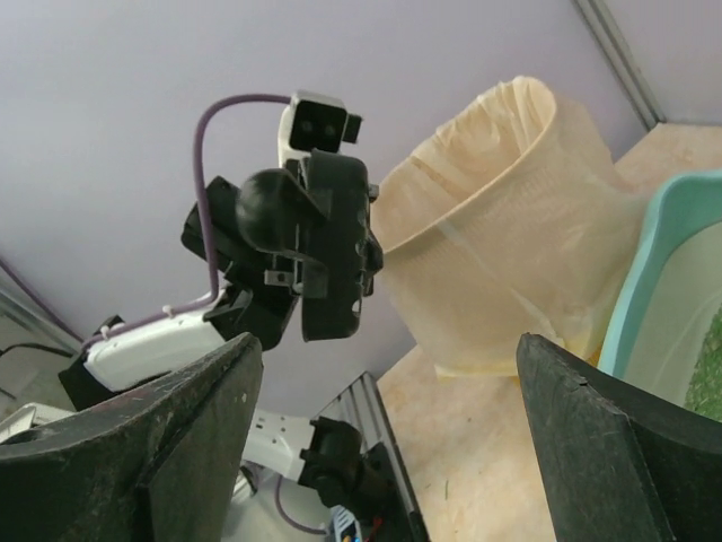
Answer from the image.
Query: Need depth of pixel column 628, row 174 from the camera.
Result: 79.6 cm
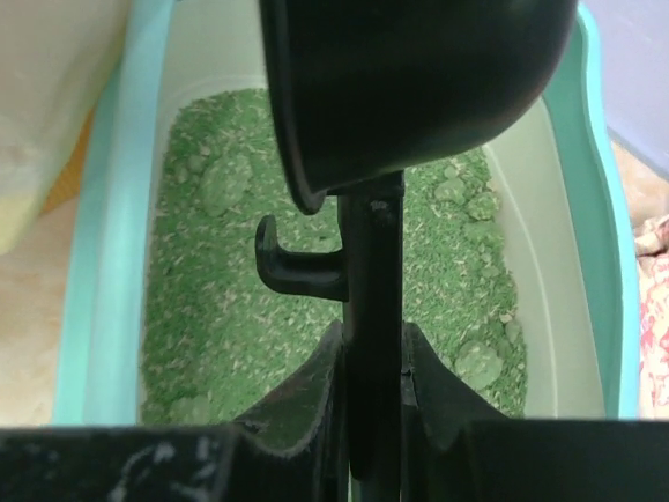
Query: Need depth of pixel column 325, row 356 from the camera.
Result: 11.1 cm
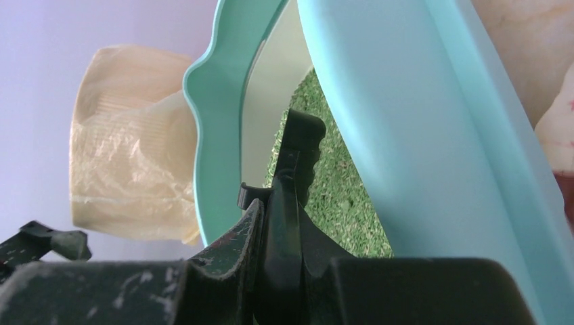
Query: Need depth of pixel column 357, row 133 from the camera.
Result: 12.1 cm
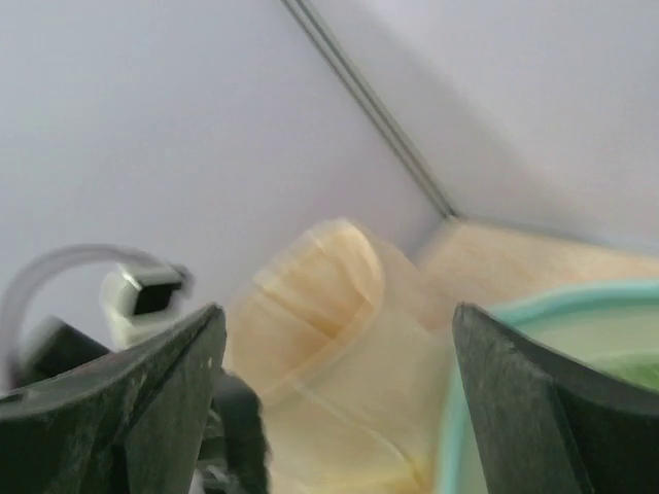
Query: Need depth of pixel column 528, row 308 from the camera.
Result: 50.1 cm
